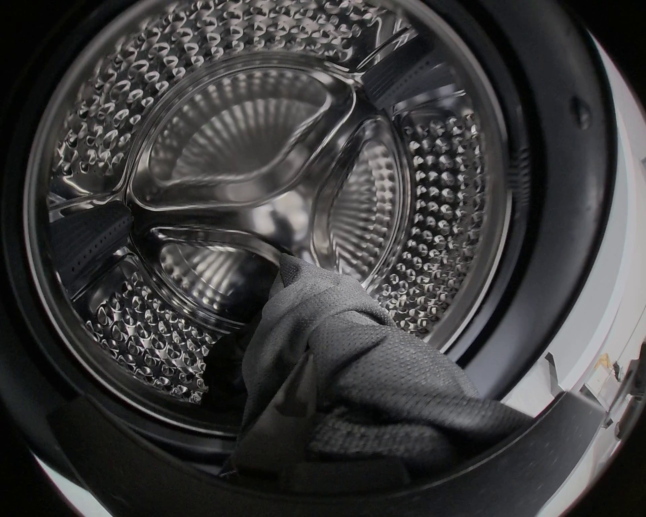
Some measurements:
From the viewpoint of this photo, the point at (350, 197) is 27.5 cm away.
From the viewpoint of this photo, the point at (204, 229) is 22.3 cm away.
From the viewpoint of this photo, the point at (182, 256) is 23.6 cm away.
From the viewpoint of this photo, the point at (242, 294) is 31.0 cm away.
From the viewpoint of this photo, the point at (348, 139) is 22.8 cm away.
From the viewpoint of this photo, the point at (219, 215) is 21.9 cm away.
